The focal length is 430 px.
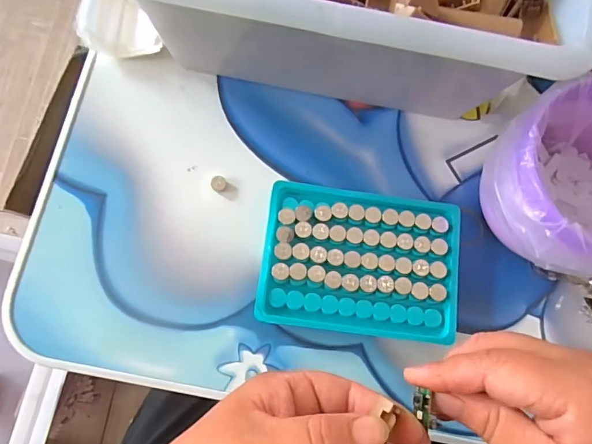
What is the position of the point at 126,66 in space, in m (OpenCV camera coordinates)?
(-0.128, -0.118, 0.322)

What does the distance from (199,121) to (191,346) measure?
6.39 inches

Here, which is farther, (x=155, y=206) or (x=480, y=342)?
(x=155, y=206)

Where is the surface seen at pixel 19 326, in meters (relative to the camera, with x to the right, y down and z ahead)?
(-0.180, 0.068, 0.278)

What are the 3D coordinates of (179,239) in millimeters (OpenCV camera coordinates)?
(-82, 12, 301)

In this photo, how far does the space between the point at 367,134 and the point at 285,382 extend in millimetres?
196

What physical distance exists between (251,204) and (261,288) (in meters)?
0.07

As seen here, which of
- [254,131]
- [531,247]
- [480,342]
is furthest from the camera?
[254,131]

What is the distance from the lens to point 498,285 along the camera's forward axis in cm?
30.9

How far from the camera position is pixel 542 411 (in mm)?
177

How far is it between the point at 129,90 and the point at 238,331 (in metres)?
0.20

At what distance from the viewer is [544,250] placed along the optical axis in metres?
0.25

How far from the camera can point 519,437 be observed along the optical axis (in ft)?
0.62

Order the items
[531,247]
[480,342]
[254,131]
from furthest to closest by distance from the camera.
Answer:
1. [254,131]
2. [531,247]
3. [480,342]

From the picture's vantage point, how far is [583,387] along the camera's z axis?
0.17 m

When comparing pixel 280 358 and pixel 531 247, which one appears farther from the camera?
pixel 280 358

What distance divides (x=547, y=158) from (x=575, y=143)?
21mm

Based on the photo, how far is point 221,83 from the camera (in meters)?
0.33

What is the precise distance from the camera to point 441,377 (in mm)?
202

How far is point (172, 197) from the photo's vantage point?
306mm

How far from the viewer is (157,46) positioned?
315 millimetres

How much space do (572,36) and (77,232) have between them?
1.072 ft

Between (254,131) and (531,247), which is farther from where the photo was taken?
(254,131)
